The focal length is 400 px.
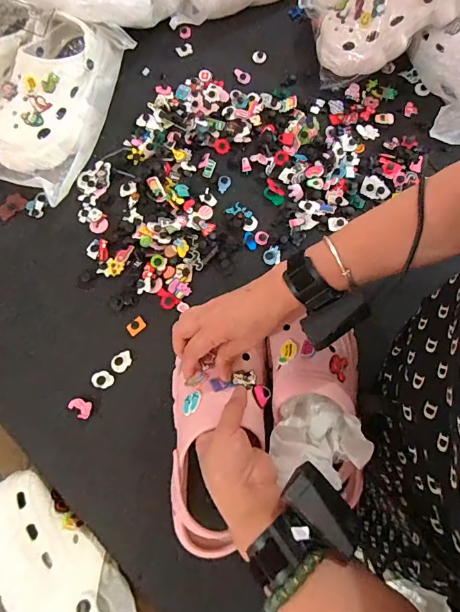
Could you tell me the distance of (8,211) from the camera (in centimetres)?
64.1

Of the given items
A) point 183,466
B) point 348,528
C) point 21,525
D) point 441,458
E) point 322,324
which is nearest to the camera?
point 441,458

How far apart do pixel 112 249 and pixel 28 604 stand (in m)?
0.42

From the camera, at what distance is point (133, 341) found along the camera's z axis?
587mm

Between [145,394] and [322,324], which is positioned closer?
[322,324]

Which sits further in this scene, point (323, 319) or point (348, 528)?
point (323, 319)

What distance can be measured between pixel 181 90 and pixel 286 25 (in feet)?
0.81

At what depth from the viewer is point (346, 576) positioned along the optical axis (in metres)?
0.34

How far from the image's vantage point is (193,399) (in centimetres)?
47.1

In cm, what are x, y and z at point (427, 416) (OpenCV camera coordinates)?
(16.0, 8.6, 32.6)

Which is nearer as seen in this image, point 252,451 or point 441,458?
point 441,458

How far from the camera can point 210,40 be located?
66.1cm

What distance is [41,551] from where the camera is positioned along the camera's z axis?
0.55m

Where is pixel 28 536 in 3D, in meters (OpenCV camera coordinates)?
(-0.230, 0.259, 0.555)

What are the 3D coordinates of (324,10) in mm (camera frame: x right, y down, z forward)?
(160, -507, 589)

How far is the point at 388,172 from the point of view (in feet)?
1.89

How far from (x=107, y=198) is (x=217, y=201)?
17.3cm

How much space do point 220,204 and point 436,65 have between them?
1.375ft

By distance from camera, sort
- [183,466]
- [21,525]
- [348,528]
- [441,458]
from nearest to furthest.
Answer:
1. [441,458]
2. [348,528]
3. [183,466]
4. [21,525]

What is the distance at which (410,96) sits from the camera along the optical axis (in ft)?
1.97

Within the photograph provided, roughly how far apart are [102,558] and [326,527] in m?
0.33

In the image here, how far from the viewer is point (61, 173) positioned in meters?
0.61

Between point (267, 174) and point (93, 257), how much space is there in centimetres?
29.1
